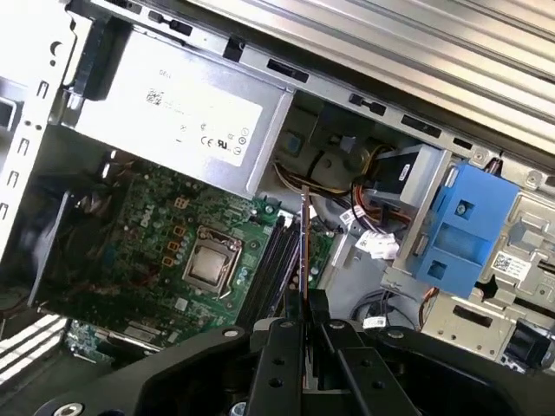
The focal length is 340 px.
estimated width of the processor socket at x=214, y=255:
5.0 centimeters.
